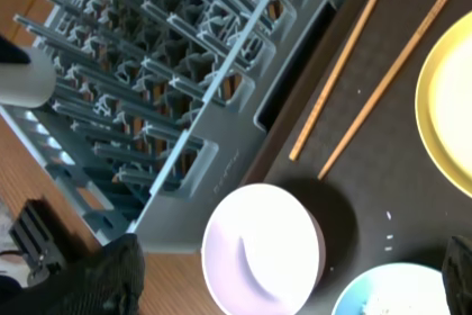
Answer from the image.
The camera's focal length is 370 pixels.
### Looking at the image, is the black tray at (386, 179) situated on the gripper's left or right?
right

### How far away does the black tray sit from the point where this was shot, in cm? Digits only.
32.8

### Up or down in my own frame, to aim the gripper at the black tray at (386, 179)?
down

